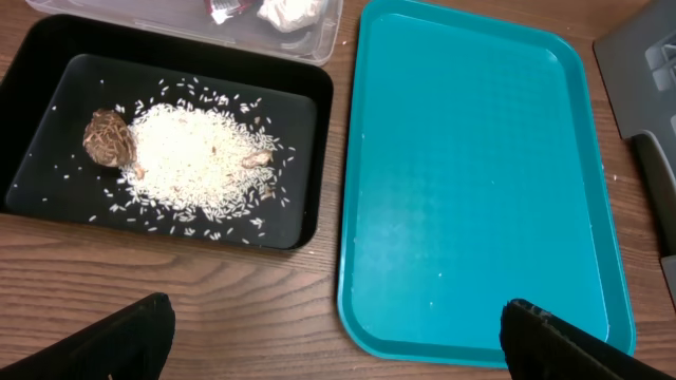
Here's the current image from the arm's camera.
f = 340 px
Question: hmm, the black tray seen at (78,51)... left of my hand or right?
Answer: With respect to the fingers, the black tray seen at (78,51) is located on the left.

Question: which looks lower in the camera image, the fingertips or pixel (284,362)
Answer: Pixel (284,362) is lower in the camera image.

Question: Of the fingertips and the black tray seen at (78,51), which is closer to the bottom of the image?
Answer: The fingertips are nearer the bottom of the image than the black tray seen at (78,51).

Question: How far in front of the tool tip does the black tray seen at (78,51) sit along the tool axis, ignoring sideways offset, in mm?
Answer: Only counting the approach direction, the black tray seen at (78,51) is forward of the fingertip plane by 287 millimetres.

